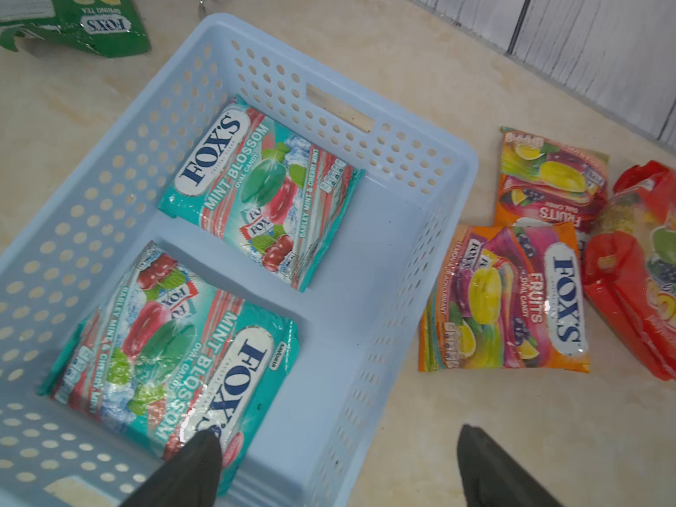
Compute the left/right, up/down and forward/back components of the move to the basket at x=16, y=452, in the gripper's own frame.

19.5 cm left, then 8.2 cm down, then 4.6 cm forward.

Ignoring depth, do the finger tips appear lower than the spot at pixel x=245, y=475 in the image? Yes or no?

No.

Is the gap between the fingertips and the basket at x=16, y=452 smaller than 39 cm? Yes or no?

Yes.

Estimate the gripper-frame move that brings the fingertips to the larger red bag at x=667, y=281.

28.8 cm right, then 3.8 cm down, then 16.7 cm forward.

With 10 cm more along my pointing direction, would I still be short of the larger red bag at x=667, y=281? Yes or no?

Yes.

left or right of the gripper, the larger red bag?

right

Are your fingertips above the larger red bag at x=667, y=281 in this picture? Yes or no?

No.

